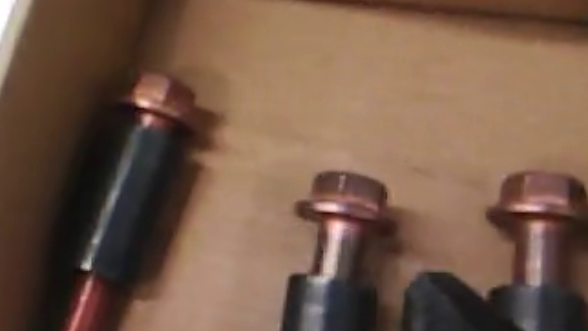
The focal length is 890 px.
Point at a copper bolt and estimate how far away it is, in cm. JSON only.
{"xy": [543, 205], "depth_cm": 17.3}
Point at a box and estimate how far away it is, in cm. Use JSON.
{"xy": [437, 48], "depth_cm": 20.8}
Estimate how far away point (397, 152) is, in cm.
19.9
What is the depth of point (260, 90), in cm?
21.2
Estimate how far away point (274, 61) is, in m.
0.215
